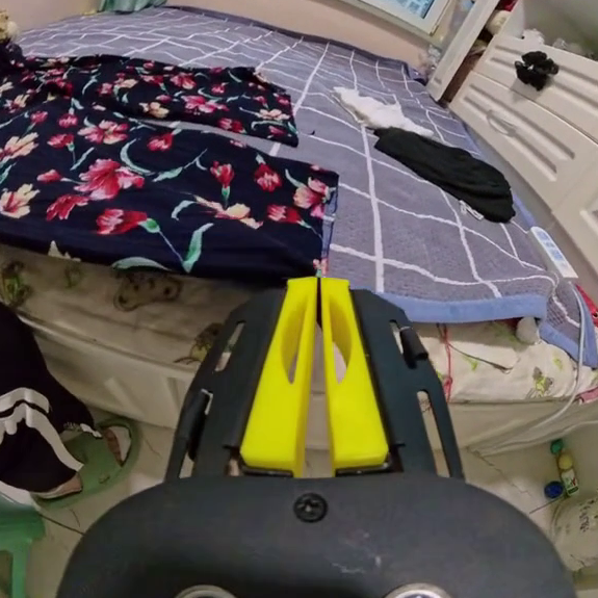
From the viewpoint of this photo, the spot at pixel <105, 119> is 39.9 cm away.
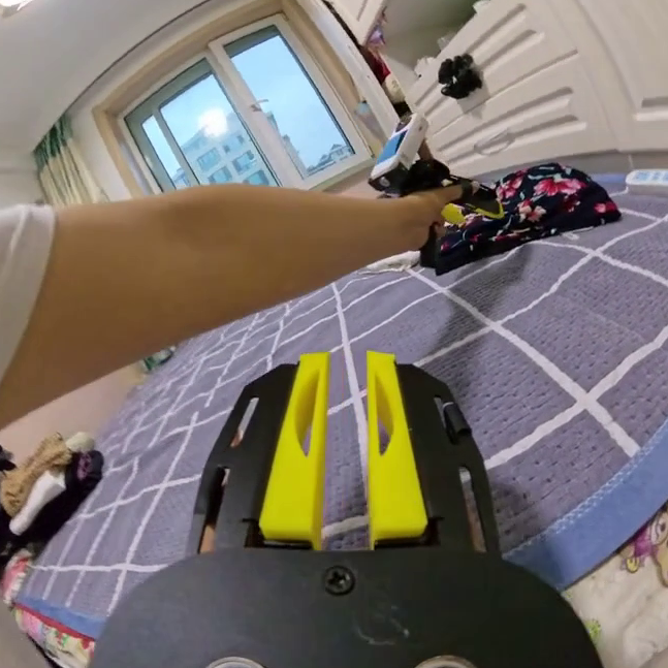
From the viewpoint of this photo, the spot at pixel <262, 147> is 208.7 cm away.
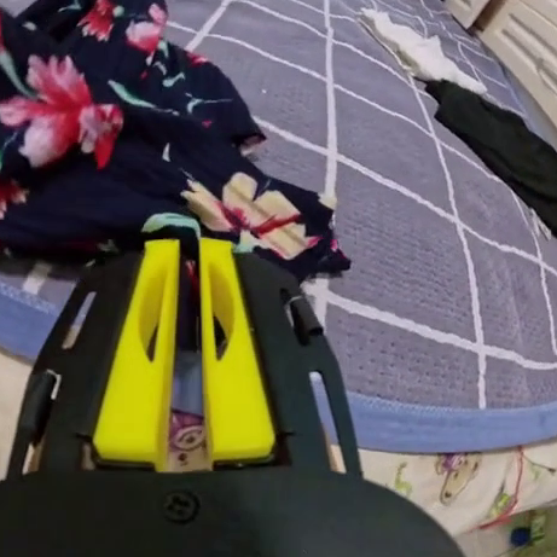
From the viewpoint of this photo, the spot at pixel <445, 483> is 27.9 cm away.
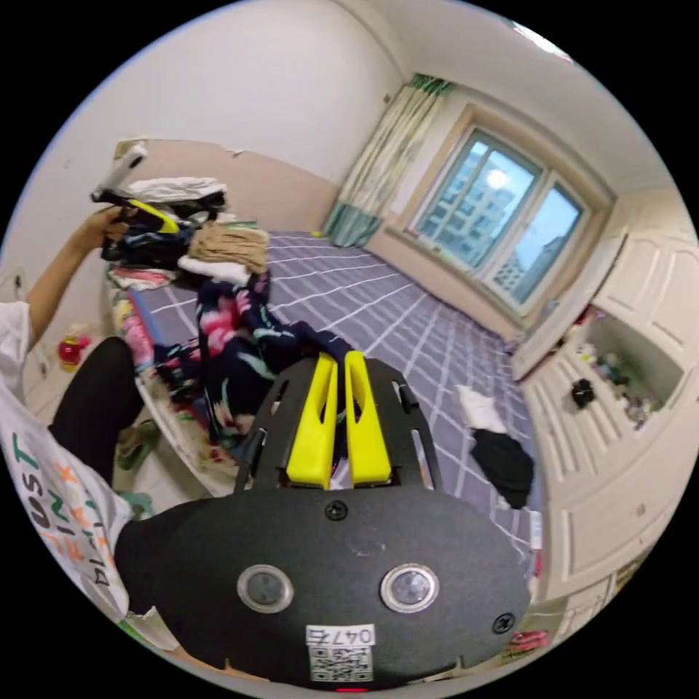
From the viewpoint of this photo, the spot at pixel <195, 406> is 42.5 cm away.
